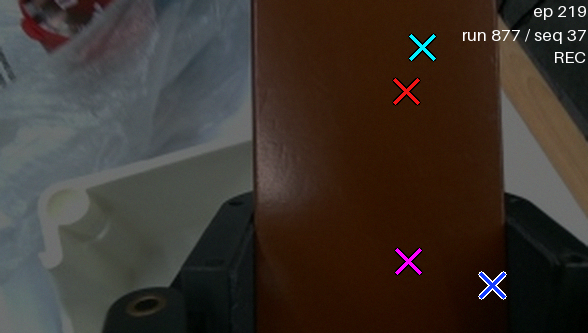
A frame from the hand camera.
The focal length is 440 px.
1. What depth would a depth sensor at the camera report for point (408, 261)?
7.8 cm
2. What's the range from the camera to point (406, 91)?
8.1 cm
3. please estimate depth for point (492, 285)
7.7 cm
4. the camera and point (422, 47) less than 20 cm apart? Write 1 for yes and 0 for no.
1
